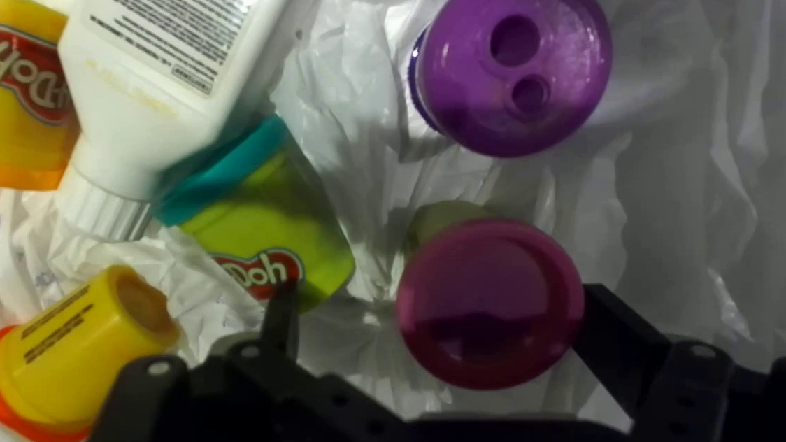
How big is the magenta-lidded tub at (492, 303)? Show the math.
True size ≈ 5.2 cm
Opposite edges: (396, 304), (584, 304)
Size in pixels = 584 - 396 = 188 px
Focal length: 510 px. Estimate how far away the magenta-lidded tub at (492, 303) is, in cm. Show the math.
Distance = focal length * true size / size in pixels = 510 * 5.2 / 188 = 14.1 cm
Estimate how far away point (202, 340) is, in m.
0.20
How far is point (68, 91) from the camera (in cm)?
16.7
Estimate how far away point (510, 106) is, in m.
0.12
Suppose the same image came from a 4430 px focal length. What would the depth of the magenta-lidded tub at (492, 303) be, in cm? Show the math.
Distance = focal length * true size / size in pixels = 4430 * 5.2 / 188 = 122.5 cm
